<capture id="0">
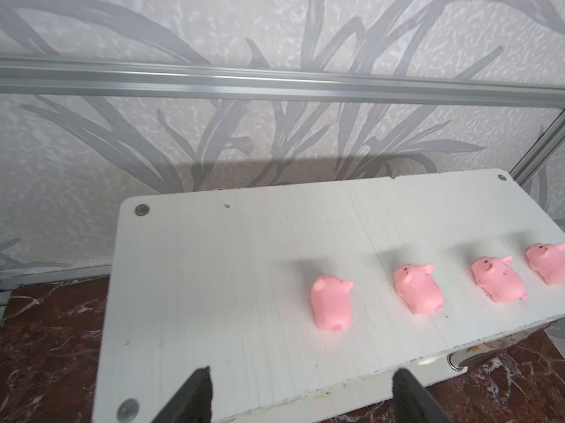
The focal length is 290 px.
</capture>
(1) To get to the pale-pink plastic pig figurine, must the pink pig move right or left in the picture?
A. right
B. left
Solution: B. left
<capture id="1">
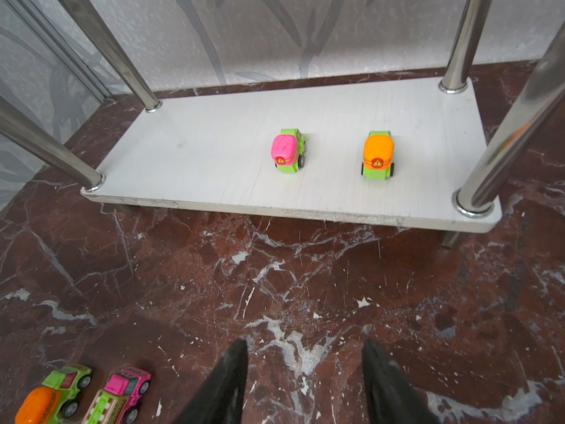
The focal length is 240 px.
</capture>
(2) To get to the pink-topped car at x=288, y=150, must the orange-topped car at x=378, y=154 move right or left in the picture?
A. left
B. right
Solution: A. left
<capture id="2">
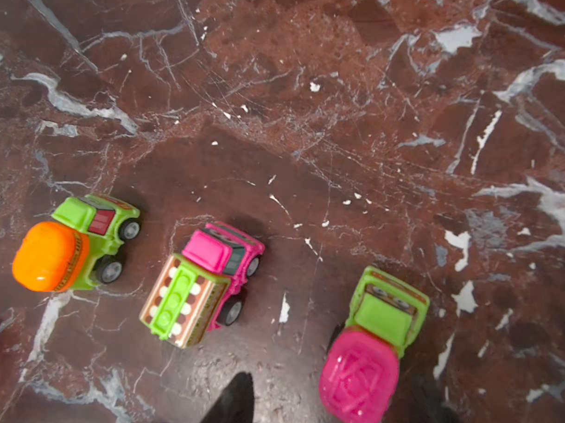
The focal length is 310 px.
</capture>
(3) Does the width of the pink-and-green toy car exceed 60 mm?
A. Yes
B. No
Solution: B. No
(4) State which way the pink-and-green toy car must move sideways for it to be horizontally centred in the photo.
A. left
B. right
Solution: A. left
